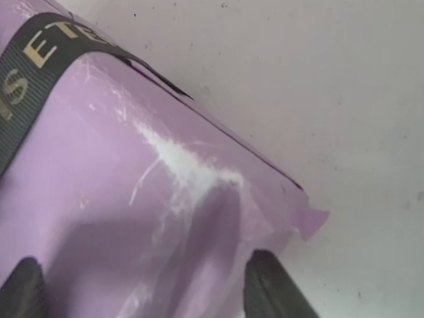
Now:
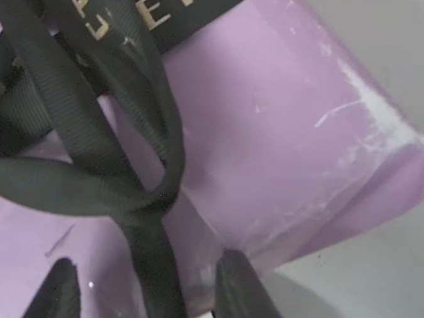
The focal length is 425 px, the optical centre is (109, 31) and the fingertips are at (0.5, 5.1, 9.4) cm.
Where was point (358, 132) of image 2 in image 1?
[164, 196]
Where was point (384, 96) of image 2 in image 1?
[188, 140]
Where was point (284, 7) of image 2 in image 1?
[83, 85]
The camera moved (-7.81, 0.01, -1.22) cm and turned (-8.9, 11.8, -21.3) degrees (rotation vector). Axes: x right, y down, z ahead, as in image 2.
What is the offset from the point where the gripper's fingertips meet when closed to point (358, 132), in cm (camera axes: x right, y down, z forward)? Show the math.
Match in image 1: (164, 196)
Lens distortion: small
Without the rotation = (164, 196) rotated by (8.9, -11.8, 21.3) degrees = (28, 118)
Parallax in x = 28 - 358 = -330 px
Pixels from centre = 28 - 109 = -81 px
Depth = (focal length × move right - pixels from centre × move ahead) / parallax = (425 × (-7.81) - (-81) × (-1.22)) / (-330) = (-3319.25 - 98.82) / (-330) = -3418.07 / (-330) = 10.4 cm
Right of the camera ≈ 6.1 cm
Down from the camera ≈ 2.3 cm
Offset = (right, down, depth) - fingertips = (6.1, 2.3, 10.4) - (0.5, 5.1, 9.4) = (5.6, -2.8, 1.0) cm
Would the fingertips close on that exact spot? no
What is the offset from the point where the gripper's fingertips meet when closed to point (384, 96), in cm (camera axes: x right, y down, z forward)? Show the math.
Match in image 1: (188, 140)
Lens distortion: small
Without the rotation = (188, 140) rotated by (8.9, -11.8, 21.3) degrees = (69, 77)
Parallax in x = 69 - 384 = -315 px
Pixels from centre = 69 - 109 = -40 px
Depth = (focal length × move right - pixels from centre × move ahead) / parallax = (425 × (-7.81) - (-40) × (-1.22)) / (-315) = (-3319.25 - 48.8) / (-315) = -3368.05 / (-315) = 10.7 cm
Right of the camera = (x - centre x) × depth / focal length = (384 - 109) × 10.7 / 425 = 6.9 cm
Down from the camera = (y - centre y) × depth / focal length = (96 - 31) × 10.7 / 425 = 1.6 cm
Offset = (right, down, depth) - fingertips = (6.9, 1.6, 10.7) - (0.5, 5.1, 9.4) = (6.4, -3.5, 1.3) cm
Would the fingertips close on that exact spot? no
